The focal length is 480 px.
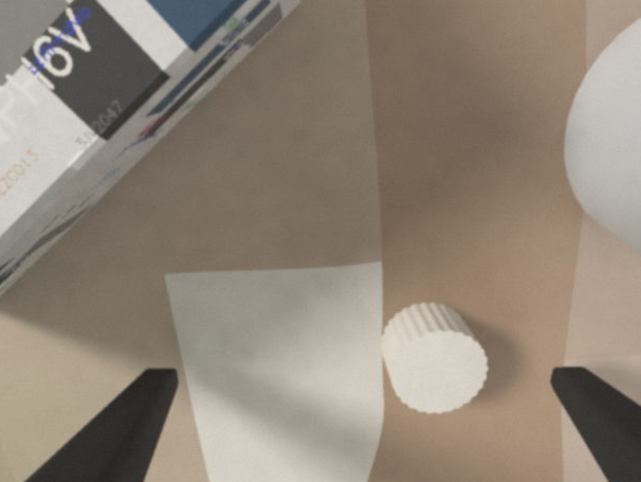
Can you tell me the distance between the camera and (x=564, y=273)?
111 mm

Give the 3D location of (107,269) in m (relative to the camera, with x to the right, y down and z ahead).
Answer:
(-0.047, 0.006, 0.104)

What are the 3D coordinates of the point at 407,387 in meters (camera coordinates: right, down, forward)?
(0.019, 0.032, 0.104)

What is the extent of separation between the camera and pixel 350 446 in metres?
0.124

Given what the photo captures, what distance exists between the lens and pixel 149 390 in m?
0.095

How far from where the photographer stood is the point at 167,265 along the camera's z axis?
0.105m

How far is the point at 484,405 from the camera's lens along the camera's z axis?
122 millimetres

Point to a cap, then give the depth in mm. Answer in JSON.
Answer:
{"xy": [433, 358], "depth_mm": 102}

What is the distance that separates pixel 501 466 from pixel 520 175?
0.261 ft

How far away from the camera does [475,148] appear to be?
0.328ft

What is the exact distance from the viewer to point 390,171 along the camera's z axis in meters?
0.101

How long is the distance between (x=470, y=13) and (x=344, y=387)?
3.42 inches

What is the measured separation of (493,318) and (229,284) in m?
0.063

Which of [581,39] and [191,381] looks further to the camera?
[191,381]

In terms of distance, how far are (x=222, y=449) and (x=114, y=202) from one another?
6.8 cm

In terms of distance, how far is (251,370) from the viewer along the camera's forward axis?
0.377 ft

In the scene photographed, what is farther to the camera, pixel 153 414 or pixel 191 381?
pixel 191 381
